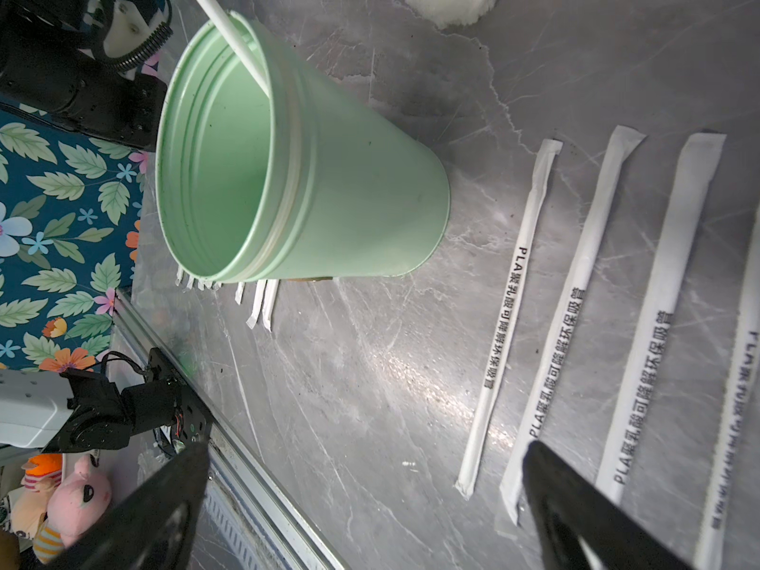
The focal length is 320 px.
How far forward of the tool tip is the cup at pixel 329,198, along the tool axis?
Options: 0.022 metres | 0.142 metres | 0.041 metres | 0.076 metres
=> 0.076 metres
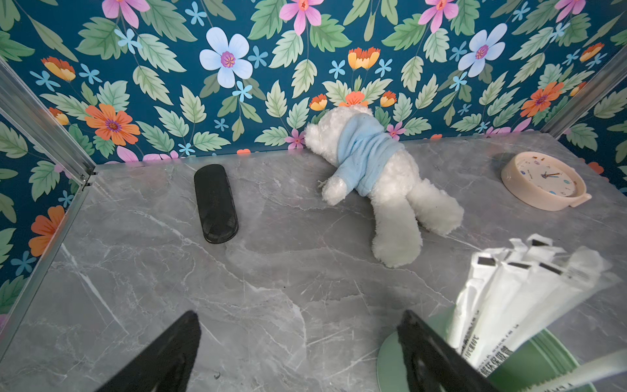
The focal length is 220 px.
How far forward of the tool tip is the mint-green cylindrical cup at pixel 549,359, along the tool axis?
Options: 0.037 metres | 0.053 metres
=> 0.037 metres
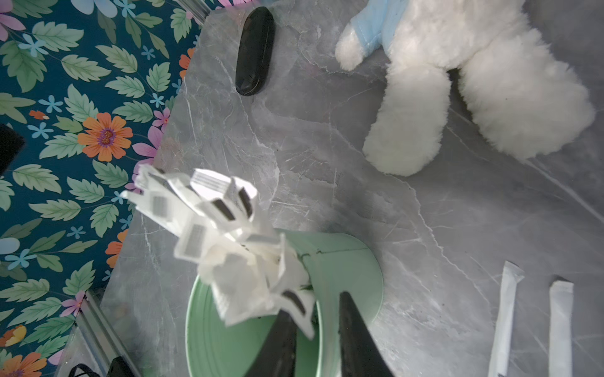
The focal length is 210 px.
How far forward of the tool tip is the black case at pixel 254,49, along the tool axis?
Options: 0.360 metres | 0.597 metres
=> 0.360 metres
